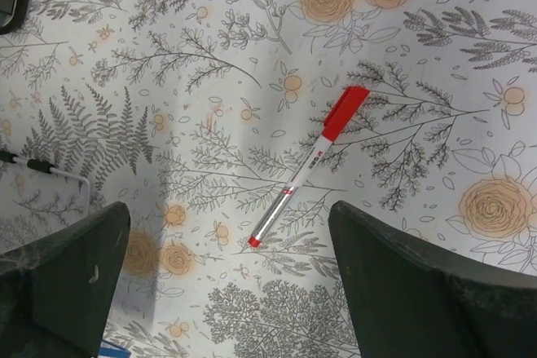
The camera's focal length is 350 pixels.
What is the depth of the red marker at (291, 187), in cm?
25.6
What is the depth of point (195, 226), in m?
0.300
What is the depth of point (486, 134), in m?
0.223
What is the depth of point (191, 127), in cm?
29.3
